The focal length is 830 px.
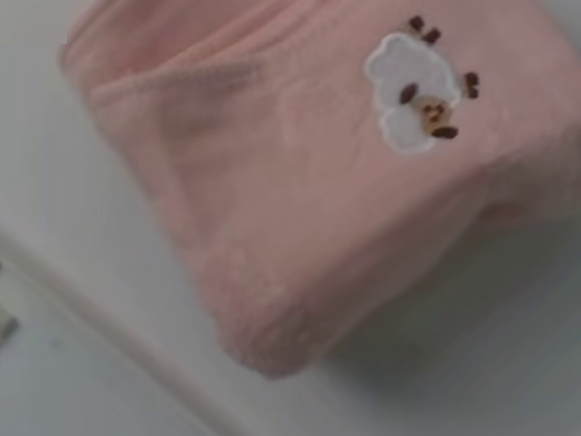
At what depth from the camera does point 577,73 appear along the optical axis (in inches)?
8.29

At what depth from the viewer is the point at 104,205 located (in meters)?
0.288

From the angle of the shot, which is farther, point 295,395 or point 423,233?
point 295,395

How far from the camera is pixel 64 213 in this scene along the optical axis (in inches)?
11.34

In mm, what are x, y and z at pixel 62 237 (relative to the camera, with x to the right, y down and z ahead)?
(-80, 7, 289)

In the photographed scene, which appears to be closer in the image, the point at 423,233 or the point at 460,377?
the point at 423,233

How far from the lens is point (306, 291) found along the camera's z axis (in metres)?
0.209

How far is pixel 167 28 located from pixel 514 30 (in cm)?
10.0

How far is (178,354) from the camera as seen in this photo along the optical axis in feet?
0.960

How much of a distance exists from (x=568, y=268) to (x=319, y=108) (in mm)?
118

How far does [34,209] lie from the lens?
0.288 metres

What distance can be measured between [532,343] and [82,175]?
0.165 m

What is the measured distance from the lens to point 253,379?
0.963ft

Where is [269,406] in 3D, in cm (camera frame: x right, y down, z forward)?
(-0.7, 6.6, 29.4)

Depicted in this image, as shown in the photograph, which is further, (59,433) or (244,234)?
(59,433)

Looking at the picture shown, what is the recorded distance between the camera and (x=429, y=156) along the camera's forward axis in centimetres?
21.2

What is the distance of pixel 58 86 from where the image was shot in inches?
11.19

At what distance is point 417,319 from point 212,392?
7.6 cm

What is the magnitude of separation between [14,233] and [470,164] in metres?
0.163

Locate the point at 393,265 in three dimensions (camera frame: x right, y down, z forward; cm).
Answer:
(2.6, 1.2, 21.5)
